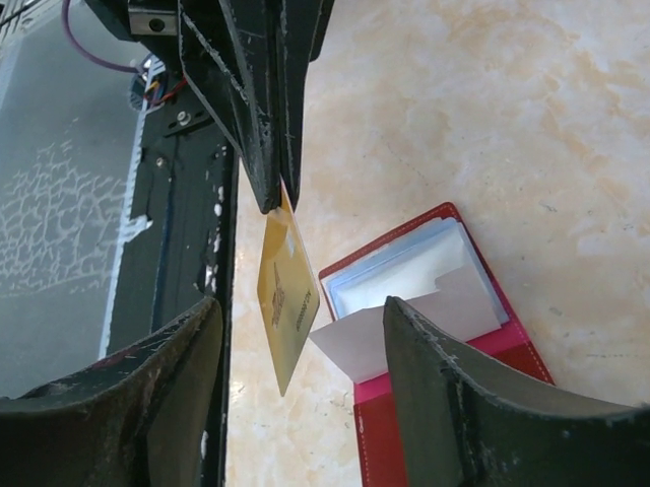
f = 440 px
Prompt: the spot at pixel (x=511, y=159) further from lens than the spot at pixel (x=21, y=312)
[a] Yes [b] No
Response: b

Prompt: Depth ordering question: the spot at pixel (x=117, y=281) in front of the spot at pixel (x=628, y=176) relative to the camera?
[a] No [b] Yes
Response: a

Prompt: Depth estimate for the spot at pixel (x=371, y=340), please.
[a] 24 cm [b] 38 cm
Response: a

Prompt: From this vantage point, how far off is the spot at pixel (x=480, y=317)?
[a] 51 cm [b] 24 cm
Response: b

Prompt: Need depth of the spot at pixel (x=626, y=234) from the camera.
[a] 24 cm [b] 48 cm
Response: a

